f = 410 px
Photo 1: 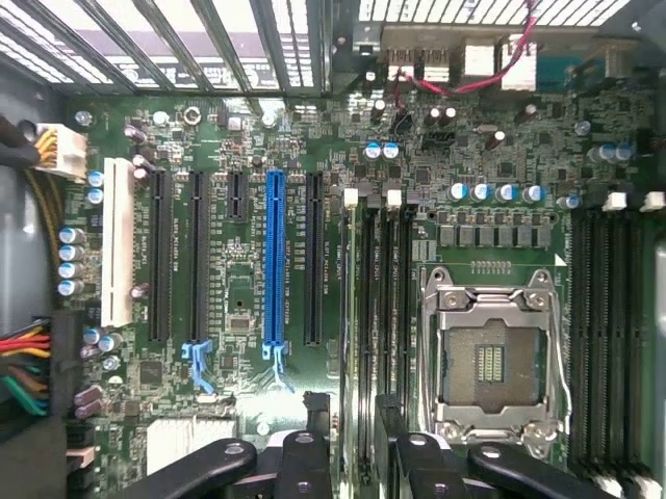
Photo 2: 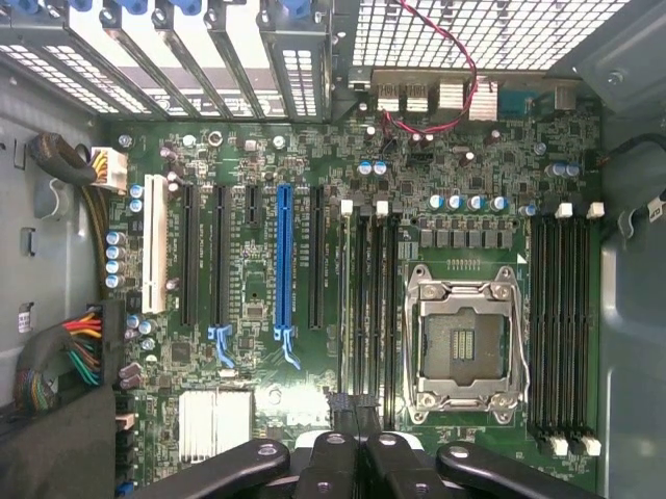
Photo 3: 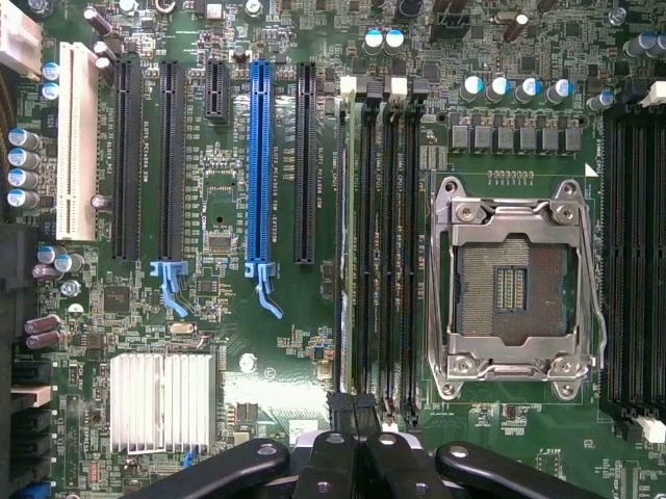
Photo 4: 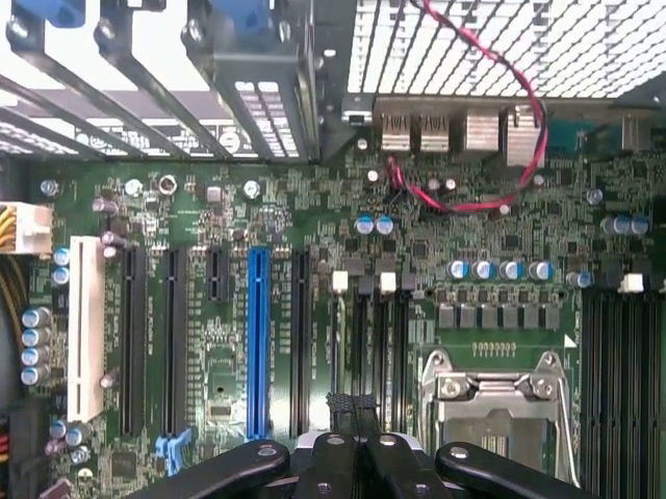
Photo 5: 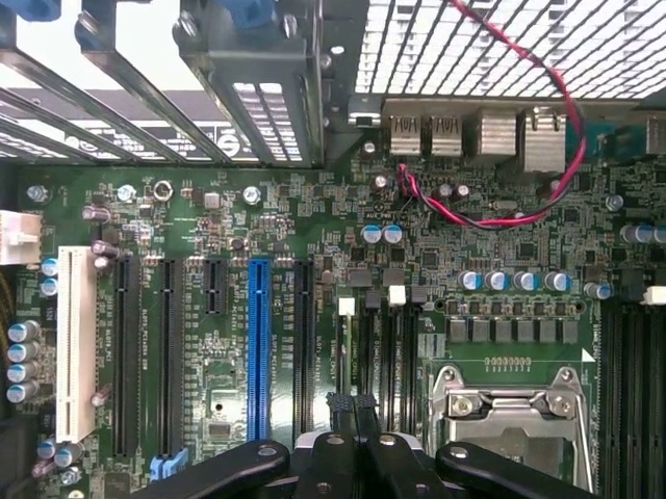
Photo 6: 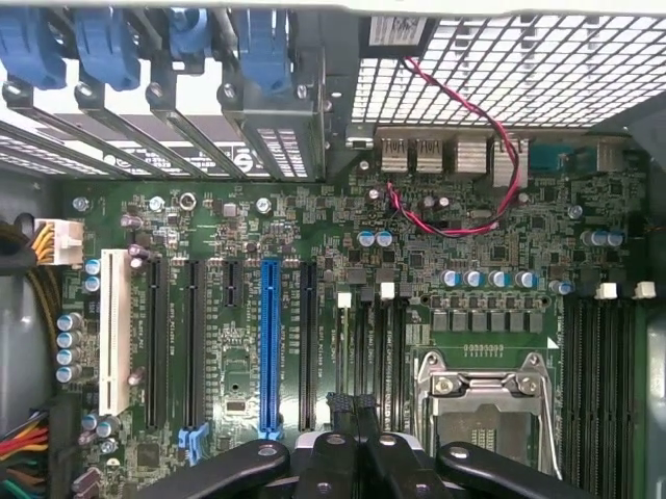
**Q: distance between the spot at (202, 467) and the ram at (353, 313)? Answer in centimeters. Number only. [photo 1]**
13.7

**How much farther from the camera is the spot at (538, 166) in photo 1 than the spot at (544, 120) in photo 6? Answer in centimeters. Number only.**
4.4

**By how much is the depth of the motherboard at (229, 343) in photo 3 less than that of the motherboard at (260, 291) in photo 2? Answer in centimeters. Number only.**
7.6

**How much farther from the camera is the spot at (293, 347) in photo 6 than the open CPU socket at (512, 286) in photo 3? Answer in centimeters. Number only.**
3.4

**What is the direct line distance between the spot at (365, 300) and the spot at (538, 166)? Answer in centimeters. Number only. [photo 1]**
12.0

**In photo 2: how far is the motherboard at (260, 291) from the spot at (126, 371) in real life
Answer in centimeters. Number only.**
9.7

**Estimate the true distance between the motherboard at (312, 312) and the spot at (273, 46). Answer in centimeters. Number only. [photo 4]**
13.2

